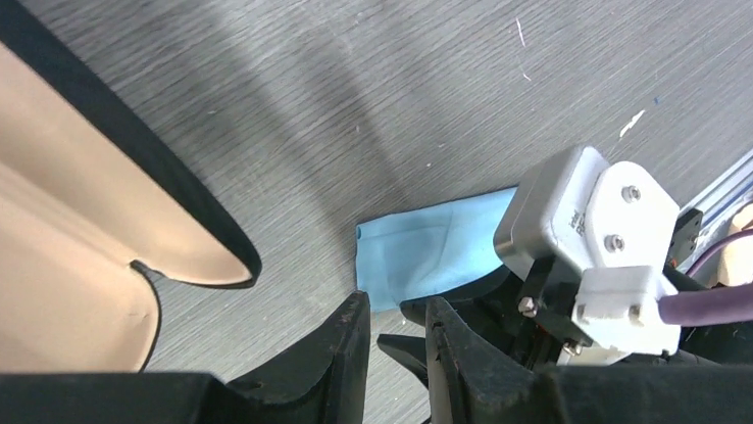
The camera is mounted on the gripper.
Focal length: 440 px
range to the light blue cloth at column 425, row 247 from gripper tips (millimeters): 128
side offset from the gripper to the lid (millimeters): left 115
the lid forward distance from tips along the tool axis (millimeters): 36
